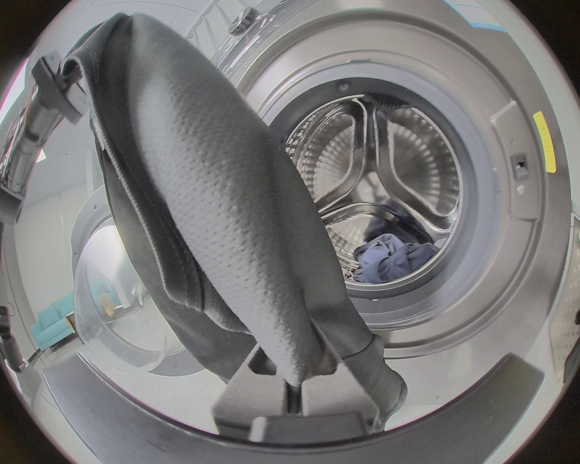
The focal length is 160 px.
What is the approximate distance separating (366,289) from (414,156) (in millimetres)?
350

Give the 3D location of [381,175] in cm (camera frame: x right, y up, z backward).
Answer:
(23.0, 14.3, -35.5)

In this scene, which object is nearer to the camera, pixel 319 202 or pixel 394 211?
pixel 394 211

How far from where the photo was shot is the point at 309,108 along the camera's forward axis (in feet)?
0.574

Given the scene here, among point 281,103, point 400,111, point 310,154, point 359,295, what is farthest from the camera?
point 310,154

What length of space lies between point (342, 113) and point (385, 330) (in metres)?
0.509

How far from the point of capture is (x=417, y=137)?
292 millimetres

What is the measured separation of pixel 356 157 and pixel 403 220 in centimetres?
21.2

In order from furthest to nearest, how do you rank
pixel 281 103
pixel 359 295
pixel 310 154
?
pixel 310 154
pixel 359 295
pixel 281 103

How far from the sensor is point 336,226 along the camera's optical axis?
19.93 inches

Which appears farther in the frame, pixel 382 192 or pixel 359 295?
pixel 382 192

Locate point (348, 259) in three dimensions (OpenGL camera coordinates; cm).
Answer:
(18.6, -9.1, -48.7)

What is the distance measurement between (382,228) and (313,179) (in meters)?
0.262

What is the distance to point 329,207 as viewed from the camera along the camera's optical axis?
19.01 inches

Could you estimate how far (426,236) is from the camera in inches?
13.35

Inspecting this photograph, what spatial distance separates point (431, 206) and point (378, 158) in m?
0.187

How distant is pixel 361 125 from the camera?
0.350 m

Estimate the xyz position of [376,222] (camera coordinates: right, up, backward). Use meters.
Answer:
(0.252, 0.026, -0.430)

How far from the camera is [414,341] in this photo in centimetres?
15.0

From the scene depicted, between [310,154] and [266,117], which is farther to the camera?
[310,154]

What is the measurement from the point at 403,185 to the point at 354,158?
5.78 inches

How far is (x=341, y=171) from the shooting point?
0.419 m

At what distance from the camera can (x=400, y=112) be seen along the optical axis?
0.287 metres
